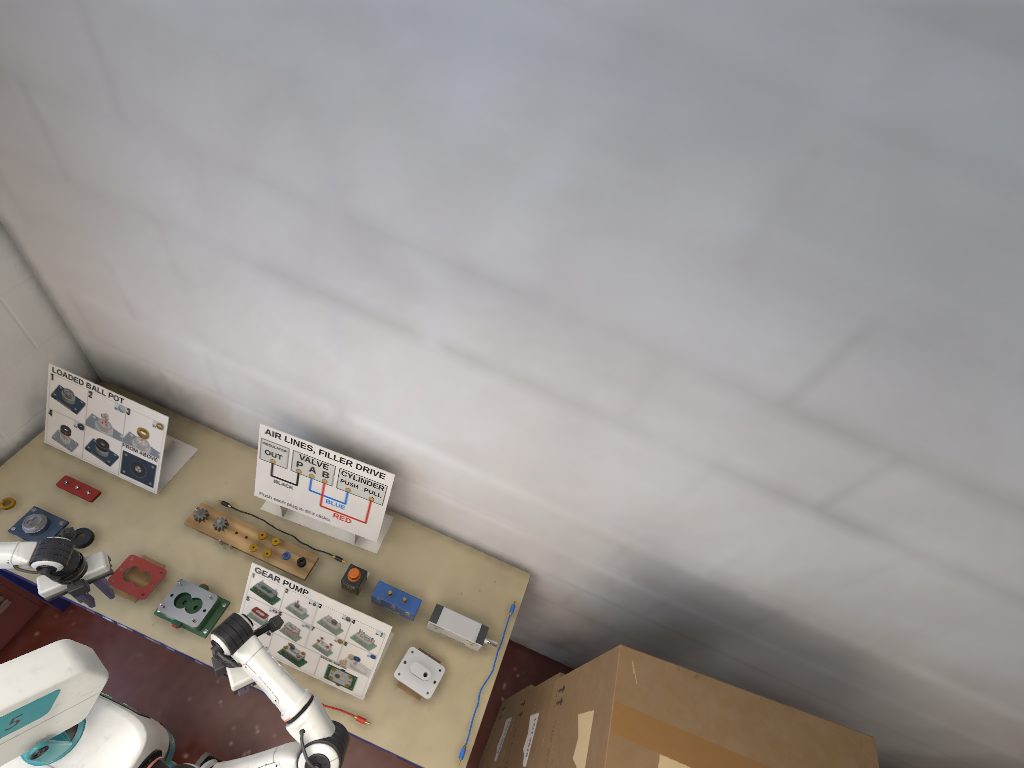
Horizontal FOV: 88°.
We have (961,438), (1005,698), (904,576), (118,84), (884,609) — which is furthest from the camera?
(1005,698)

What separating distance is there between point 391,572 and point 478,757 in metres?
1.083

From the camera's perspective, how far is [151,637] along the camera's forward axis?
149.8 cm

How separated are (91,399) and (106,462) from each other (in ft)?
0.721

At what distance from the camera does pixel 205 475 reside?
5.916 feet

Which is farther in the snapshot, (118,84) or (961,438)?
(118,84)

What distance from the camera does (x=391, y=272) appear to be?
1.045 metres

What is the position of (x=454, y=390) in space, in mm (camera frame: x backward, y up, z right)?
(-1252, -15, -137)

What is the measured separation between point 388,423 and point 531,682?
1.650 meters

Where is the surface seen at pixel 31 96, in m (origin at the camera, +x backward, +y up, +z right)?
(-1.039, 0.568, -0.949)

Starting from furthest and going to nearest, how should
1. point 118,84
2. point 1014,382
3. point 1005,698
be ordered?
point 1005,698
point 118,84
point 1014,382

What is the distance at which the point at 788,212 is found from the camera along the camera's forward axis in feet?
2.328

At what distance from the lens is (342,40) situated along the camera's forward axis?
75.0cm

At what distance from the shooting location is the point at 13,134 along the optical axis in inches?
44.82

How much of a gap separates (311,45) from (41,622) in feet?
8.521

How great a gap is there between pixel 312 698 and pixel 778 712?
987mm

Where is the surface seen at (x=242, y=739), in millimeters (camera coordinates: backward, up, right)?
(-2076, -1403, -1064)

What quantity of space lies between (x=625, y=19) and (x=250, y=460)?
5.858ft

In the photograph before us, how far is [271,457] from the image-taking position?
5.200 feet

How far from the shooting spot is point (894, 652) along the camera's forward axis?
55.68 inches

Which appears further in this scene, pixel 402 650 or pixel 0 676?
pixel 402 650

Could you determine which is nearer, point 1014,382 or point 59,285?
point 1014,382

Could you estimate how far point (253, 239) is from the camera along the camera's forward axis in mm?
1115
